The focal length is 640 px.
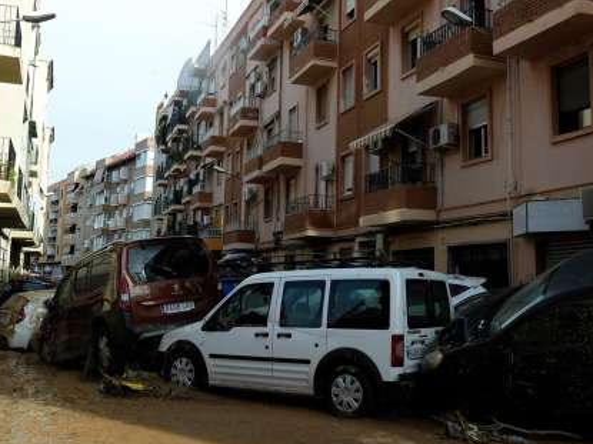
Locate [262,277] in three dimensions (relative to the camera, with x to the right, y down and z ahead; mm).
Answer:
(-439, 732, 8483)

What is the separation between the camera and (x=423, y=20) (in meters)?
17.6

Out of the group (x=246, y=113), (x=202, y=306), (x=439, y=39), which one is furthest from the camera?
(x=246, y=113)

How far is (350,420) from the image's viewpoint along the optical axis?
23.4 ft

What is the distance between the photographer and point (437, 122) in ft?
53.8

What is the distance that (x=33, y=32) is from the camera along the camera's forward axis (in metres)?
28.8

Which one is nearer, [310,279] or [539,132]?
[310,279]

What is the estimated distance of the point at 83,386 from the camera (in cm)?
972

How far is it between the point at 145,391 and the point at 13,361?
541cm

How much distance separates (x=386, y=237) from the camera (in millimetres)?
18756

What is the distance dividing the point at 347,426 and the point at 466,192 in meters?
9.43

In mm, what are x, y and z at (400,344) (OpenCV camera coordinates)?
(1145, 1344, 6930)

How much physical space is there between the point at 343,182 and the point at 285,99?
8.33m

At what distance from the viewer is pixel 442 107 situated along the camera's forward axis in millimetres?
16224

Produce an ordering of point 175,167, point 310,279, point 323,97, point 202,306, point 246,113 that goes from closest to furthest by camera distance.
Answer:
point 310,279
point 202,306
point 323,97
point 246,113
point 175,167

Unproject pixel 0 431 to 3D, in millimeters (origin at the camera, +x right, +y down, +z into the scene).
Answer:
(-2947, 2108, 6666)

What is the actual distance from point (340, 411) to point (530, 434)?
213cm

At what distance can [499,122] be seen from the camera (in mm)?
14066

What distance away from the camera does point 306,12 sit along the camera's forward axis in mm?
25907

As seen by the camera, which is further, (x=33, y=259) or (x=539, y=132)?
(x=33, y=259)

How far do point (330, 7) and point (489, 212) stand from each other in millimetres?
13118

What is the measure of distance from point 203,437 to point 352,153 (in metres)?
16.1

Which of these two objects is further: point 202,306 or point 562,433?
point 202,306
